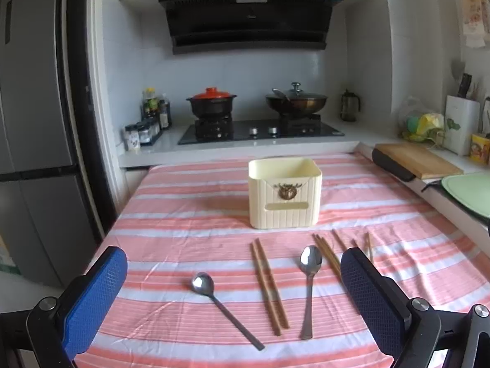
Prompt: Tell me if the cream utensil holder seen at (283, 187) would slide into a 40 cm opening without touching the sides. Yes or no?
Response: Yes

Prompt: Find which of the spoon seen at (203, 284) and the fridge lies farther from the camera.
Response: fridge

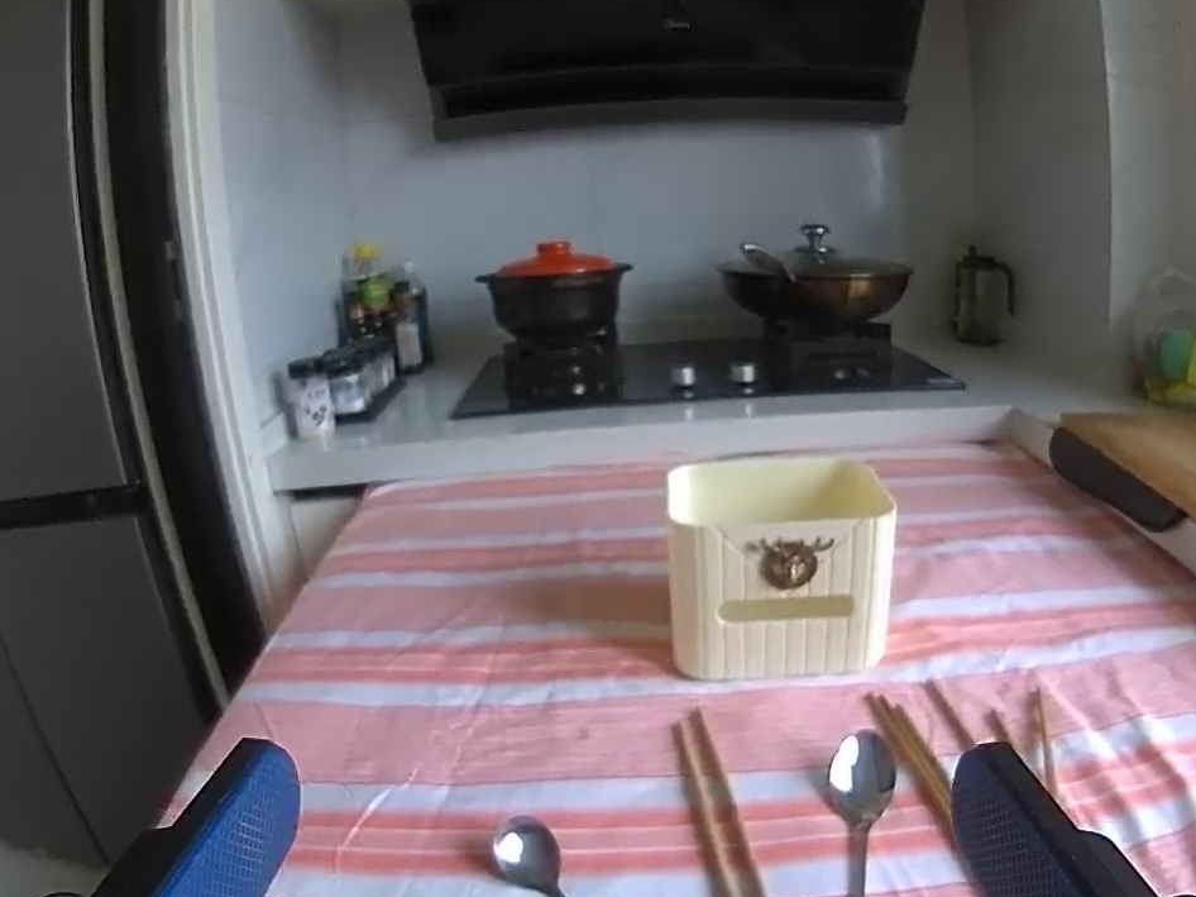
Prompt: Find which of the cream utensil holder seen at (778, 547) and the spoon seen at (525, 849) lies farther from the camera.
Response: cream utensil holder

